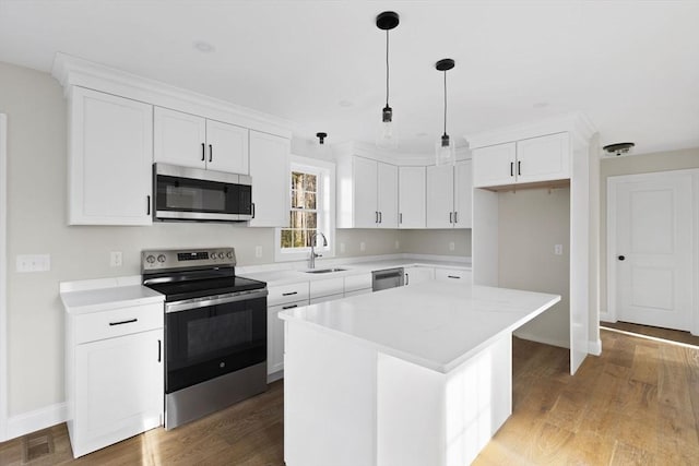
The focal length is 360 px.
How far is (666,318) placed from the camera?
468 cm

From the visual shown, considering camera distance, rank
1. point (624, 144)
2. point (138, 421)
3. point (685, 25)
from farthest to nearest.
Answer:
point (624, 144)
point (138, 421)
point (685, 25)

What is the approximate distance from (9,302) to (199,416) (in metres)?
1.43

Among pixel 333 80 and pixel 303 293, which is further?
pixel 303 293

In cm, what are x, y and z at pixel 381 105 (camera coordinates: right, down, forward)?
(27, -108, 301)

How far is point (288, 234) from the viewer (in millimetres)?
3996

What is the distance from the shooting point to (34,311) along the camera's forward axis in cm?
236

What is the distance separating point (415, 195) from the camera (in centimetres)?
486

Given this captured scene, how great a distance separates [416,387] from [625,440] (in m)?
1.80

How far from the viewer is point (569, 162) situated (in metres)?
3.21

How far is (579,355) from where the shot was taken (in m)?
3.47

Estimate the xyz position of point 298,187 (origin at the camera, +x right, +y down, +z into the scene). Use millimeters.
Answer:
(-595, -538, 4160)

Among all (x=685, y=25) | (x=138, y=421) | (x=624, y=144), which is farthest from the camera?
(x=624, y=144)

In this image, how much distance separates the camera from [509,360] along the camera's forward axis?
2.46m

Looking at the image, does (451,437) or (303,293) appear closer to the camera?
(451,437)

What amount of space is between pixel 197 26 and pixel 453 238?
4.04m

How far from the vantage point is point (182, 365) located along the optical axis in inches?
95.7

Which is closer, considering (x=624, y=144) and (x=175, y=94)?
(x=175, y=94)

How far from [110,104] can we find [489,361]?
9.85 ft

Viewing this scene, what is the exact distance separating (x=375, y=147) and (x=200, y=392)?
3277mm

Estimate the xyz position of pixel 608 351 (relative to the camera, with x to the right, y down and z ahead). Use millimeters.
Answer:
(2827, 1297, 3869)

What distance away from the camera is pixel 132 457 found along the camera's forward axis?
82.2 inches

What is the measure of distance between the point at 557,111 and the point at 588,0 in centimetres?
164
